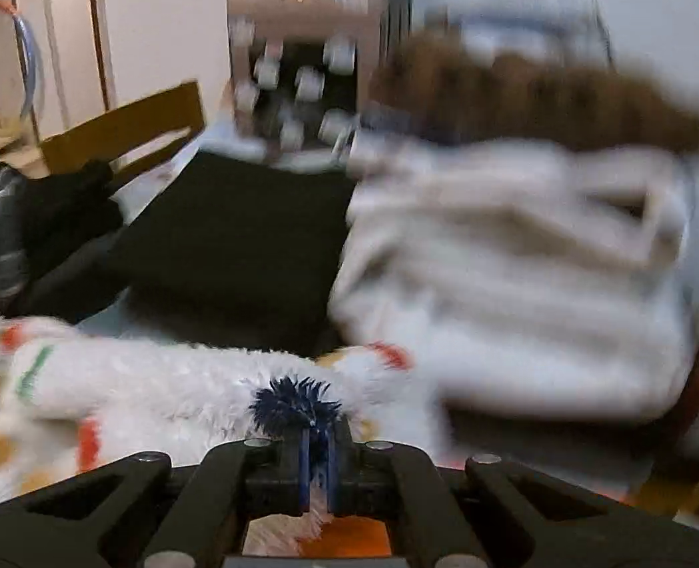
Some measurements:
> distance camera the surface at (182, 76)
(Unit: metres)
1.07 m.
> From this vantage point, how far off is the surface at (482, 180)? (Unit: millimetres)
286 mm.
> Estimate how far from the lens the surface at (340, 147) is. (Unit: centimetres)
80 cm.
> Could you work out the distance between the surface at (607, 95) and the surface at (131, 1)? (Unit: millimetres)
1173 mm.
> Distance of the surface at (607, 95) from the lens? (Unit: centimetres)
25 cm.
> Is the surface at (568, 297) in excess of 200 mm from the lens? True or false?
True.
